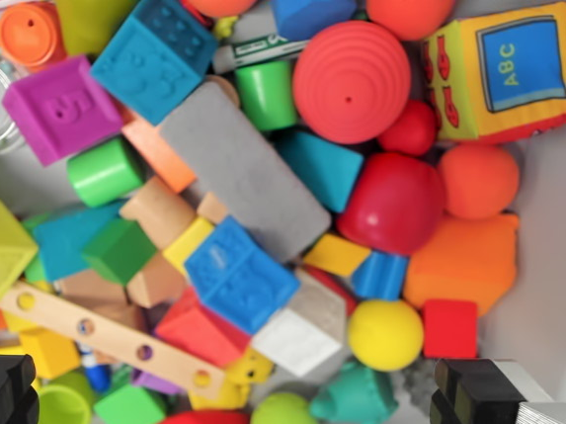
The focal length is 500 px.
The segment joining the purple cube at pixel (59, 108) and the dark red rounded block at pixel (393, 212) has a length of 23.5 centimeters.
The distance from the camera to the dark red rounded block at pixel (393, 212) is 34.7 centimeters.
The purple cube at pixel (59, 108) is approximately 6.5 centimeters in width.
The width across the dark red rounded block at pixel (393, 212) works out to 6.5 centimeters.
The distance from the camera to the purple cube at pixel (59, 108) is 33.1 centimeters.
